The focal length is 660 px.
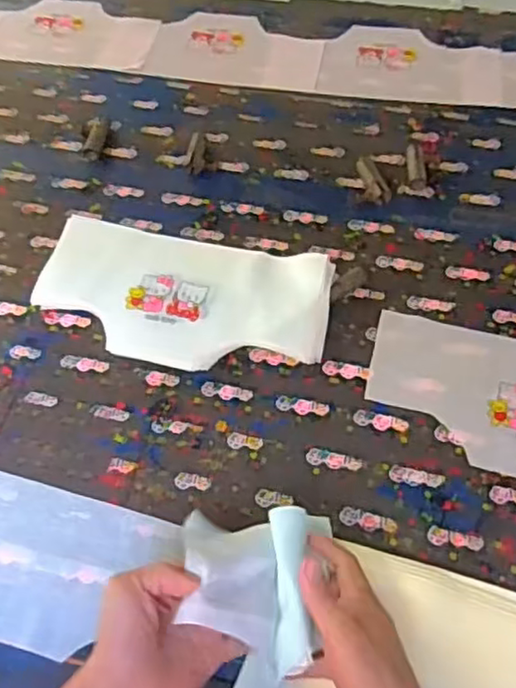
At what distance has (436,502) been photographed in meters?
0.60

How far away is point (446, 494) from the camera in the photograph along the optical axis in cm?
60.8

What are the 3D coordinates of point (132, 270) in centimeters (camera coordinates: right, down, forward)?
(-14.0, -8.1, 72.3)

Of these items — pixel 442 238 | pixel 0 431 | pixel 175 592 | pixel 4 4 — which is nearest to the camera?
pixel 175 592

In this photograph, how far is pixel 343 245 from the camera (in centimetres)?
77.6

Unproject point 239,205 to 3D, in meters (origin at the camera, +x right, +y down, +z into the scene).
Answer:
(-0.024, -0.171, 0.814)

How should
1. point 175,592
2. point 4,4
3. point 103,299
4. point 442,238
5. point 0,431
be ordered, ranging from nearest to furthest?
point 175,592 → point 0,431 → point 103,299 → point 442,238 → point 4,4

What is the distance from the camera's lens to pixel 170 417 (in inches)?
25.40

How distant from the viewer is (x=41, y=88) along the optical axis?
0.95 m

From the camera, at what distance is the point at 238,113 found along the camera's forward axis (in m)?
0.91

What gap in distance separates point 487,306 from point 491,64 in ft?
1.39

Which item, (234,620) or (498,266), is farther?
(498,266)

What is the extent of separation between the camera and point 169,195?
2.694ft

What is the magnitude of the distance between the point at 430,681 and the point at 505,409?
0.27 m

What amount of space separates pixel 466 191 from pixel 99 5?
66.4 centimetres

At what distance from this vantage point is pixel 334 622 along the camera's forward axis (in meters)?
0.44

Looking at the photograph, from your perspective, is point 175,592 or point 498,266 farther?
point 498,266

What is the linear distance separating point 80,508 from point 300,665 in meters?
0.24

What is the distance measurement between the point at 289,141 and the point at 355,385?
37.4cm

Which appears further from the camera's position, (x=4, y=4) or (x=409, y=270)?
(x=4, y=4)

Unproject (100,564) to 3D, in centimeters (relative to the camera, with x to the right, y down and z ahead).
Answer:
(-13.9, 19.4, 56.9)

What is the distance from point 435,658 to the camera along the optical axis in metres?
0.51

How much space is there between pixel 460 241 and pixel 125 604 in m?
0.55
